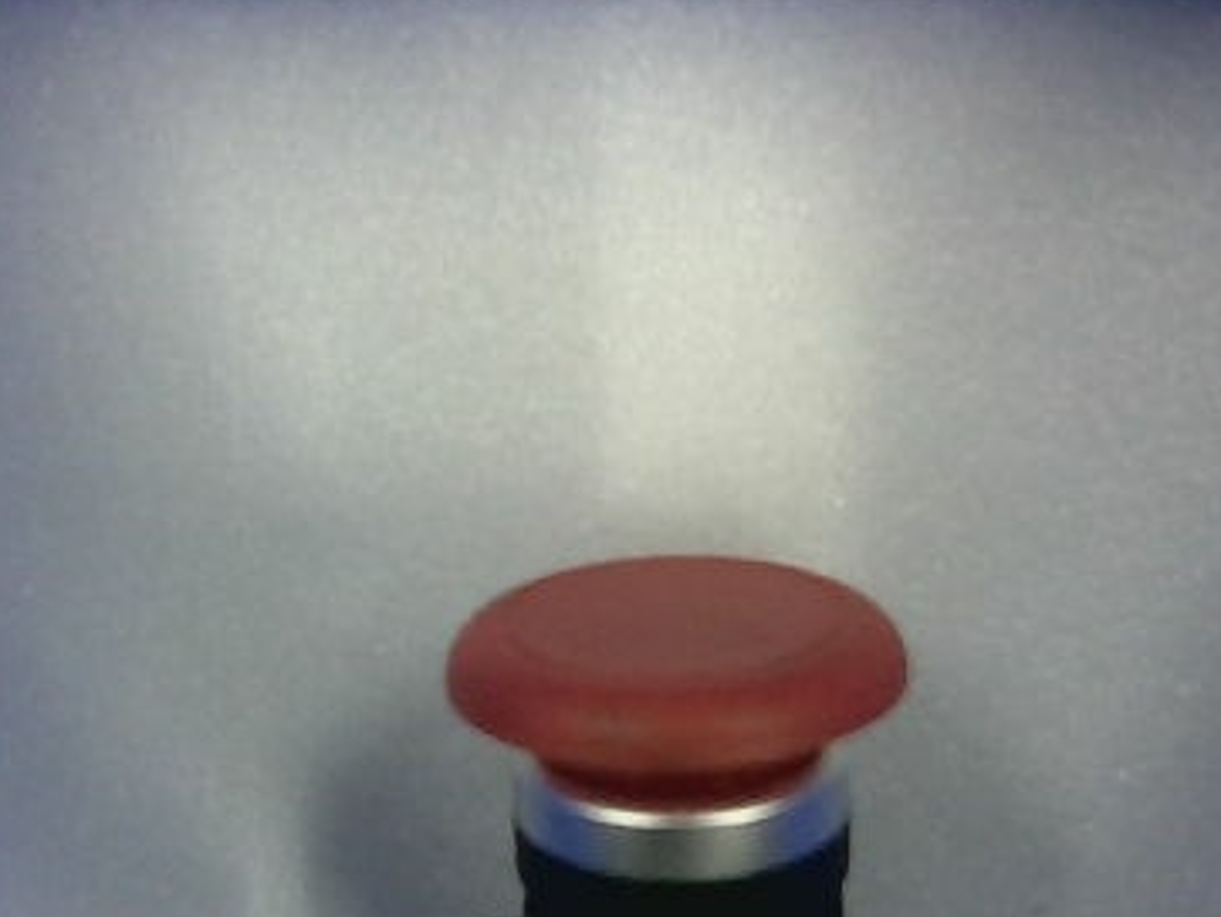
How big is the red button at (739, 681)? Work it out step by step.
Real size ≈ 4.0 cm
Edges: (448, 681), (908, 681)
Size in the image = 908 - 448 = 460 px
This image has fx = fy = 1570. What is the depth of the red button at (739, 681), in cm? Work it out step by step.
Depth = focal length * real size / size in the image = 1570 * 4.0 / 460 = 13.7 cm
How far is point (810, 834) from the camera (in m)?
0.132
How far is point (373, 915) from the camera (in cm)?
16.8
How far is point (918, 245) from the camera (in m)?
0.148
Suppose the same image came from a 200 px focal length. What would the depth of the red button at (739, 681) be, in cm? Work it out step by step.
Depth = focal length * real size / size in the image = 200 * 4.0 / 460 = 1.7 cm
